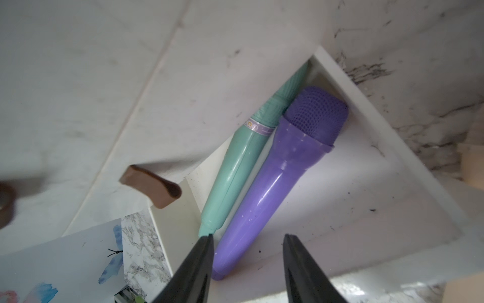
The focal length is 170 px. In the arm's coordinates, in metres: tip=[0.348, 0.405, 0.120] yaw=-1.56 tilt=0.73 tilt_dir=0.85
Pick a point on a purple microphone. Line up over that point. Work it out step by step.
Purple microphone: at (315, 117)
Spot straight below the gripper: (300, 199)
Gap right in the image: about 0.026 m
Gap up in the image: about 0.075 m
Image right, in the arm's axes = (cos(yaw), sin(yaw)) = (cos(-1.56), sin(-1.56)) = (0.011, -1.000)
Image up, in the arm's axes = (-sin(yaw), cos(yaw)) = (1.000, 0.011)
Move = gap right * image right + gap up * image up = 0.026 * (0.011, -1.000) + 0.075 * (1.000, 0.011) = (0.075, -0.025) m
Target = tip + move = (0.348, 0.405) + (0.075, -0.025) = (0.423, 0.380) m
Distance to move = sqrt(0.075^2 + (-0.025)^2) = 0.079 m
Lined up before the move (within 0.02 m)? 0.079 >= 0.02, so no
